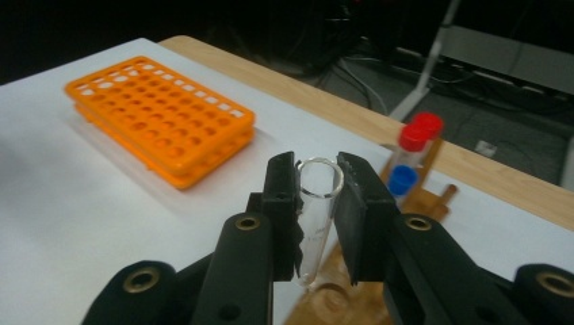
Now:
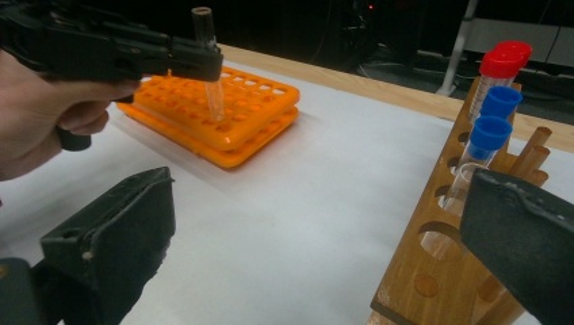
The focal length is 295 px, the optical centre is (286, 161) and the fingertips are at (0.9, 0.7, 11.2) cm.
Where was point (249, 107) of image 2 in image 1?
[206, 129]
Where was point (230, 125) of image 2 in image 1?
[184, 148]
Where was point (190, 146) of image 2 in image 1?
[144, 162]
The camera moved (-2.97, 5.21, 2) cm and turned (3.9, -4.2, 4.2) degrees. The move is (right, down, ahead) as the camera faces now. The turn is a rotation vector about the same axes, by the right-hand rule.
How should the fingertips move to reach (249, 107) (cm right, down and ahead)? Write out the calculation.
Match in image 1: (206, 129)
Lens distortion: small
Corrected for the turn = (206, 129) rotated by (-3.9, 4.2, -4.2) degrees = (228, 155)
Shift in y = 155 - 107 = 48 px
Pixels from centre = 155 - 161 = -6 px
Depth = (focal length * move down - pixels from centre * move ahead) / shift = (295 * 5.21 - (-6) * 2) / 48 = (1536.95 - (-12)) / 48 = 1548.95 / 48 = 32.3 cm
Right of the camera = (x - centre x) * depth / focal length = (249 - 286) * 32.3 / 295 = -4.1 cm
Down from the camera = (y - centre y) * depth / focal length = (107 - 161) * 32.3 / 295 = -5.9 cm
Offset = (right, down, depth) - fingertips = (-4.1, -5.9, 32.3) - (0.9, 0.7, 11.2) = (-5.0, -6.6, 21.1) cm
Would the fingertips close on that exact spot? no
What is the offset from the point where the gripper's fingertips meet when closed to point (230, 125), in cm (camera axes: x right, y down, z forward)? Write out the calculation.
Match in image 1: (184, 148)
Lens distortion: small
Corrected for the turn = (184, 148) rotated by (-3.9, 4.2, -4.2) degrees = (208, 175)
Shift in y = 175 - 125 = 50 px
Pixels from centre = 175 - 161 = 14 px
Depth = (focal length * move down - pixels from centre * move ahead) / shift = (295 * 5.21 - 14 * 2) / 50 = (1536.95 - 28) / 50 = 1508.95 / 50 = 30.2 cm
Right of the camera = (x - centre x) * depth / focal length = (230 - 286) * 30.2 / 295 = -5.7 cm
Down from the camera = (y - centre y) * depth / focal length = (125 - 161) * 30.2 / 295 = -3.7 cm
Offset = (right, down, depth) - fingertips = (-5.7, -3.7, 30.2) - (0.9, 0.7, 11.2) = (-6.6, -4.4, 19.0) cm
Would the fingertips close on that exact spot? no
